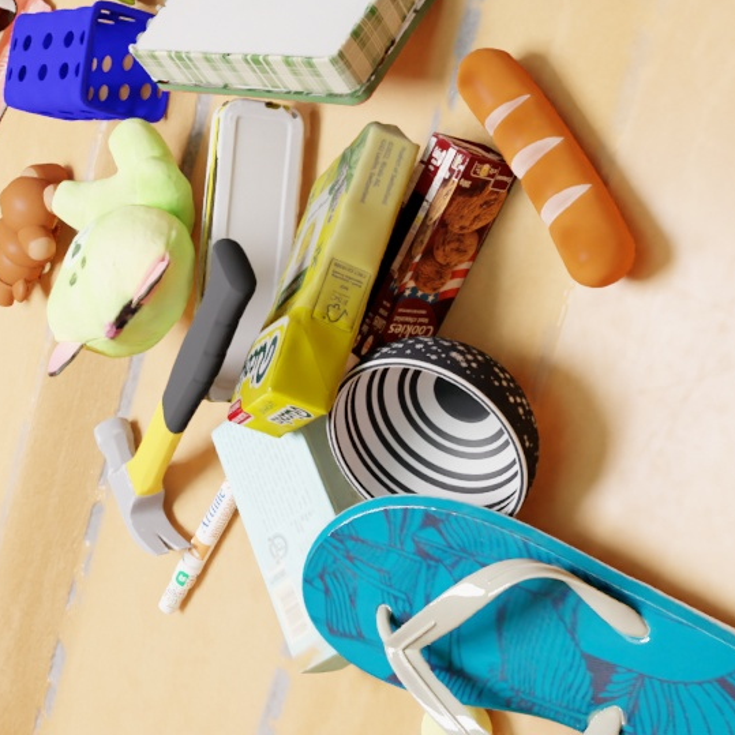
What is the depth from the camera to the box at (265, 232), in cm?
85.8
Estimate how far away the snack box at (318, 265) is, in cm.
75.1
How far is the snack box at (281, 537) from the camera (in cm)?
80.0
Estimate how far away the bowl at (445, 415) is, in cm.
71.7
